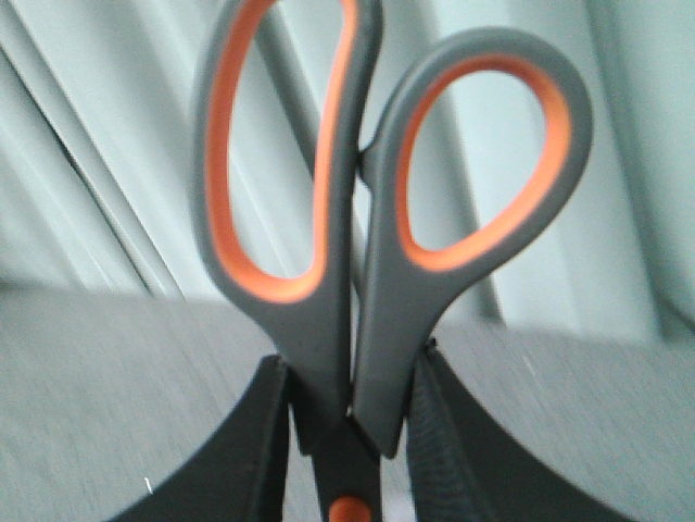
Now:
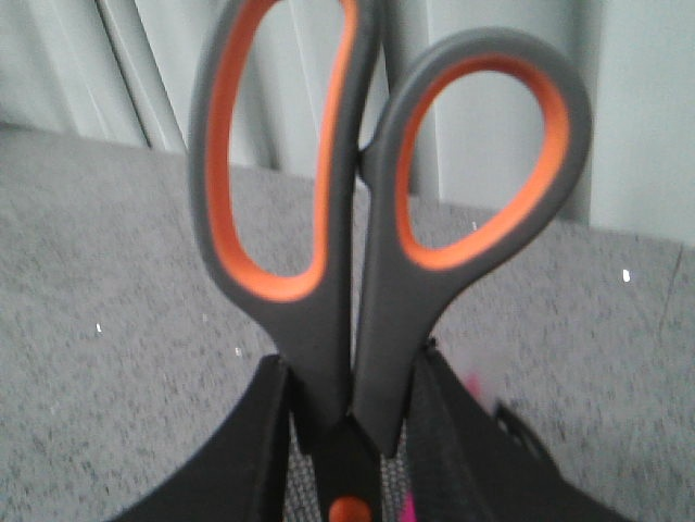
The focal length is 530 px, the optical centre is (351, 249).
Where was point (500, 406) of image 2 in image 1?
hidden
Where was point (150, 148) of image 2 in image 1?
[153, 298]
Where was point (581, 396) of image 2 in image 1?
hidden
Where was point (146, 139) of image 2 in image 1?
[147, 290]
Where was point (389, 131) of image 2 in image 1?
moved
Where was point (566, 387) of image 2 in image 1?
hidden
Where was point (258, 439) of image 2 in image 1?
on the gripper
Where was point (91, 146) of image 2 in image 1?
[100, 300]
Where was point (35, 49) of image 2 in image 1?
[39, 228]
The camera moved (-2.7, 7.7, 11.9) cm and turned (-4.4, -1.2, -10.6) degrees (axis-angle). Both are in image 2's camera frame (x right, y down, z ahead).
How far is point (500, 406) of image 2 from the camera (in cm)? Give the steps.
Same point in image 1: hidden, so can't triangulate
Estimated depth ≈ 26.3 cm
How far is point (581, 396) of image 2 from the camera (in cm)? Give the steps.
Same point in image 1: hidden, so can't triangulate
Estimated depth ≈ 26.2 cm
